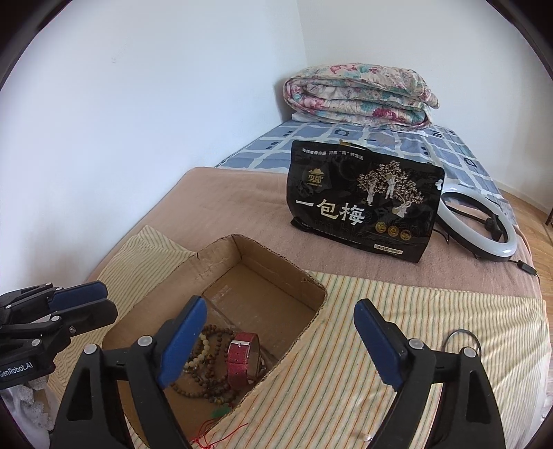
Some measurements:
Operator: I need to know if the point at (221, 266) is closer than 20 cm to the camera.
(A) Yes
(B) No
Robot: B
Operator: How far does the point at (116, 123) lie from the point of view of this shot?
(A) 58 cm
(B) 34 cm
Robot: B
Operator: In this picture, how far from the camera is the point at (400, 197)?
(A) 53 cm
(B) 12 cm
(C) 26 cm
Robot: C
Operator: How far back from the lens is the point at (346, 114)?
(A) 50 cm
(B) 85 cm
Robot: B
Operator: Can you see whether the point at (121, 315) or the point at (280, 408) is farther from the camera?
(A) the point at (280, 408)
(B) the point at (121, 315)
Robot: B
Operator: How far is the point at (400, 197) to the point at (280, 408)?
(A) 17 cm
(B) 30 cm
(C) 9 cm
Robot: B
Operator: Quick one: depth of the point at (259, 344)?
(A) 15 cm
(B) 32 cm
(C) 22 cm
(D) 10 cm
Robot: C
